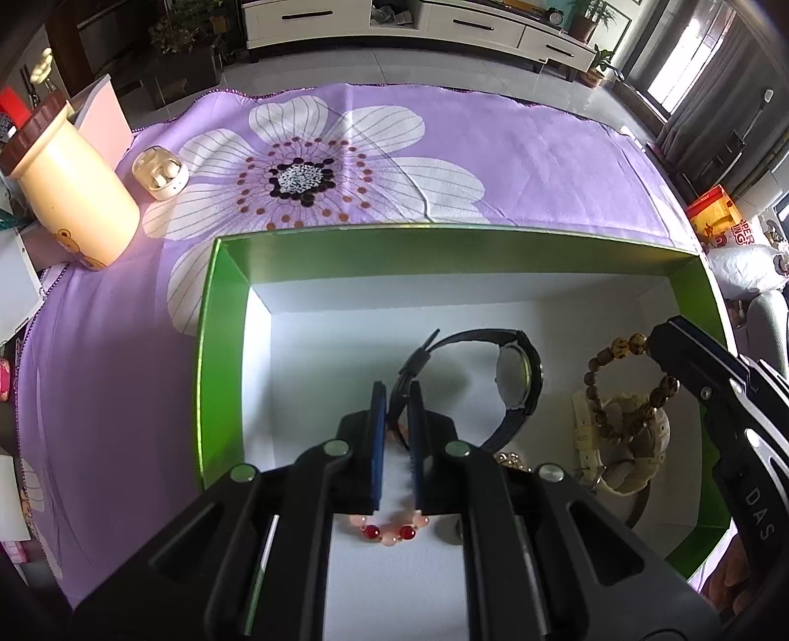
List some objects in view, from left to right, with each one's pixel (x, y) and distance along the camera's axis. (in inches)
- small clear round container: [160, 171]; 6.7 in
- green box: [277, 308]; 5.8 in
- pink beaded bracelet: [390, 537]; 4.7 in
- black wristwatch: [519, 378]; 4.7 in

